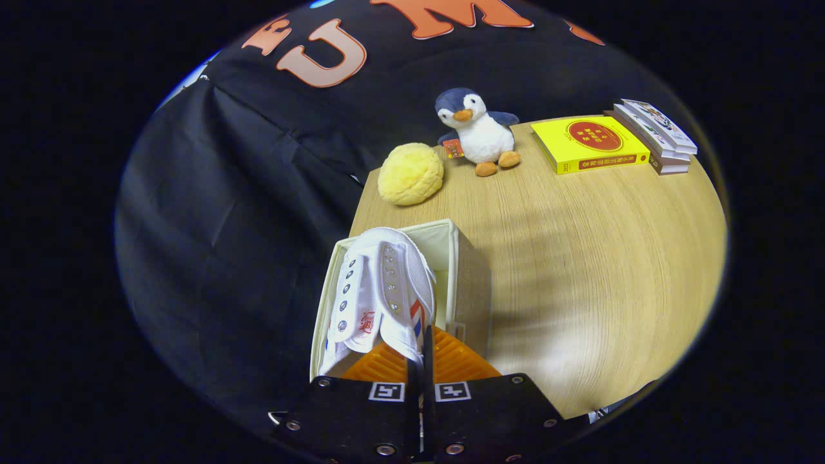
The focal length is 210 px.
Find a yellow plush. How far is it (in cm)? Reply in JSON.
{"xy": [410, 174], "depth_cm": 42.0}
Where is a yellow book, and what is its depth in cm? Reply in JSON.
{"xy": [580, 145], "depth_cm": 29.3}
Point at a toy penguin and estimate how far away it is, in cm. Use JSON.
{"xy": [482, 133], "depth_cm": 35.8}
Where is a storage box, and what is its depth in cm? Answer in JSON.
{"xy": [456, 261], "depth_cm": 18.8}
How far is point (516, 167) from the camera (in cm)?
40.2
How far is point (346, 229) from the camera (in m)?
0.99
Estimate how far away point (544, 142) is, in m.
0.34
